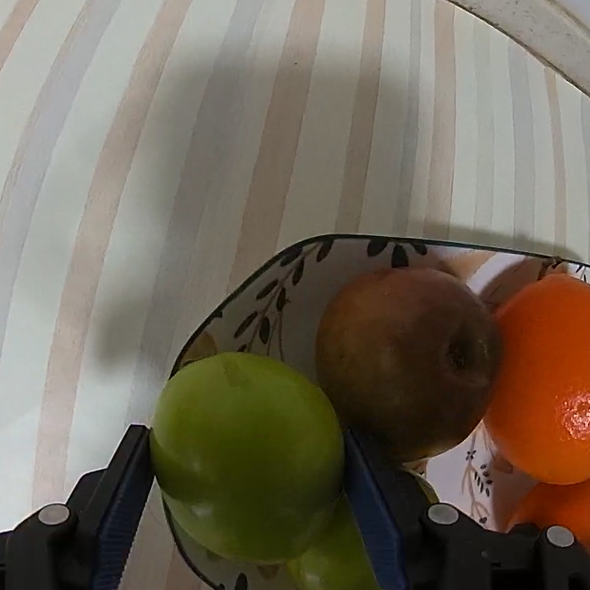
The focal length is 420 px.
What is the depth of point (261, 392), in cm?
9.8
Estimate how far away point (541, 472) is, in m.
0.125
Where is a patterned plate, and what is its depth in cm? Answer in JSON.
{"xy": [274, 311], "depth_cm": 14.9}
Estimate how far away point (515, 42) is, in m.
0.190
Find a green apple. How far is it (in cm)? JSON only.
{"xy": [247, 446], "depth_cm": 9.1}
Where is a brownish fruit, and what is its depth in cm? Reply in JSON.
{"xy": [406, 354], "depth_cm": 10.8}
